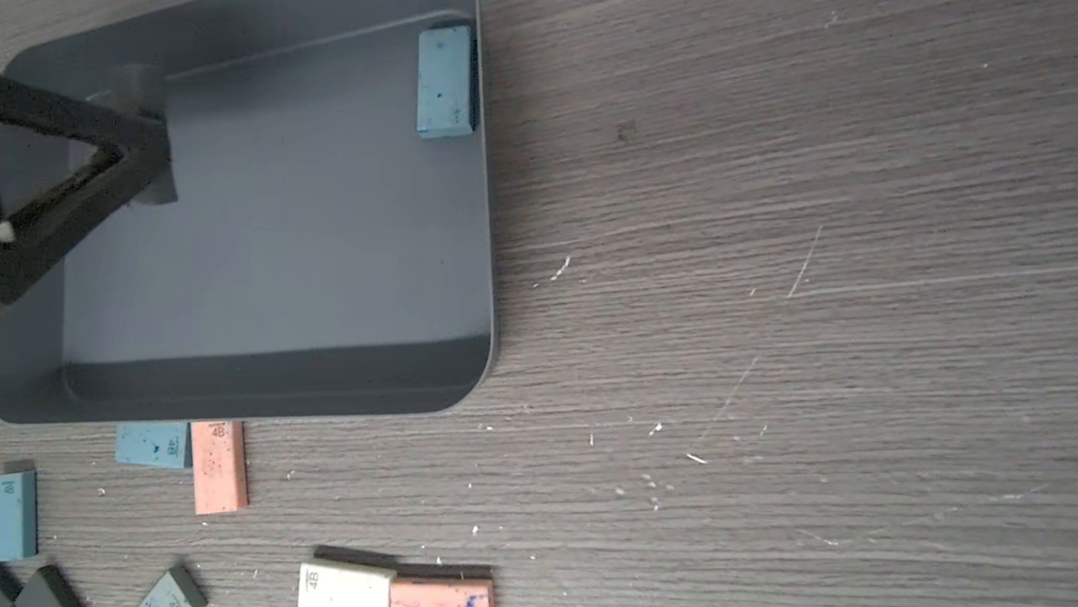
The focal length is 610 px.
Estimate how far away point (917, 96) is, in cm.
22.8
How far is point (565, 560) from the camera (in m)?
0.252
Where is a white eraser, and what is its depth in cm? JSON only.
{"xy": [341, 594], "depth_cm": 27.4}
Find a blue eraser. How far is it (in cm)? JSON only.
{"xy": [444, 47], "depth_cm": 27.9}
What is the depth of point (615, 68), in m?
0.266
